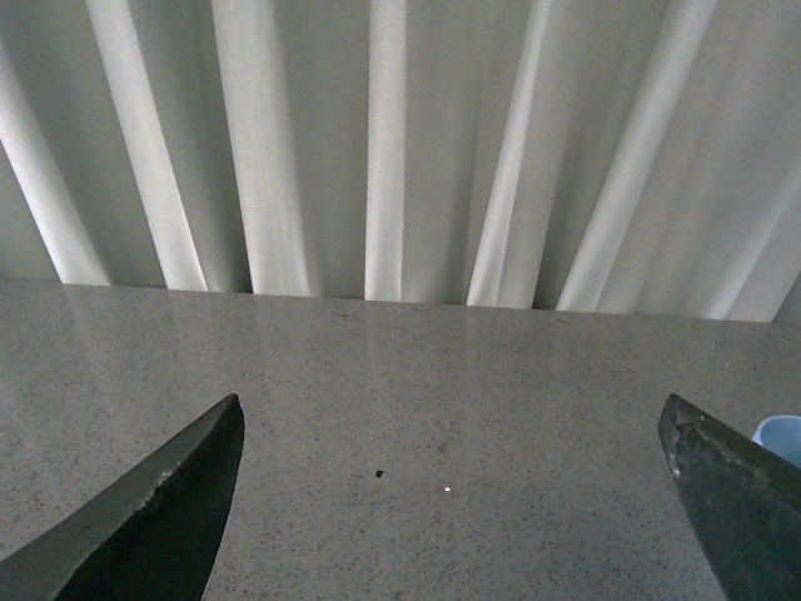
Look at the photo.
Question: Left of the end effector or right of it, where's the blue cup?
Answer: right

Question: what's the forward distance to the blue cup from the fingertips along the gripper's axis
Use millimetres. Number only.
Answer: 184

Question: Estimate the vertical offset, in the gripper's own frame, from the end-effector axis to the blue cup. Use millimetres. Number only. Positive means down.
Answer: 185

